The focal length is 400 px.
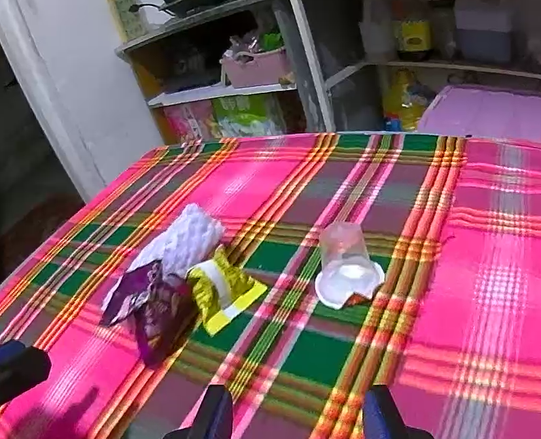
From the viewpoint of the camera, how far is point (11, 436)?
23.5cm

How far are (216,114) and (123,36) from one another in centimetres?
47.4

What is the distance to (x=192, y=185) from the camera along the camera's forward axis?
47.5 centimetres

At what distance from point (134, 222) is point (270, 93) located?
836mm

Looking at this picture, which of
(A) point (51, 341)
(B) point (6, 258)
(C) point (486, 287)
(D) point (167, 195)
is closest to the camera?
(C) point (486, 287)

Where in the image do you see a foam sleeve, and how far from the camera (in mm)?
[185,237], 287 mm

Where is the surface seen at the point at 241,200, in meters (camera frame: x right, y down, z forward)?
(-0.029, -0.020, 0.407)

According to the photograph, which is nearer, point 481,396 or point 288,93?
point 481,396

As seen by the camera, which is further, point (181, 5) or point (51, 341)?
point (181, 5)

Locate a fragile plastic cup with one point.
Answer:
(346, 257)

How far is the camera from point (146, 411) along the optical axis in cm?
22.6

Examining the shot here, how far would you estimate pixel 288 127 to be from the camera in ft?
4.149

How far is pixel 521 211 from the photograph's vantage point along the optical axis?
0.891 feet

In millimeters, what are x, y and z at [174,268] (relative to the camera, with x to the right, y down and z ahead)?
(-69, 34, 283)

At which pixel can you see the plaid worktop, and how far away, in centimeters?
(506, 315), 20.3 centimeters

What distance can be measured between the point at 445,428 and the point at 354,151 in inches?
12.28

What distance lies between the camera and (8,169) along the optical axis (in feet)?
8.825

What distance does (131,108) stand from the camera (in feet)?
4.630

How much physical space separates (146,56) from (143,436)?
1.429 meters

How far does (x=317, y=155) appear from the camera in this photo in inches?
17.33
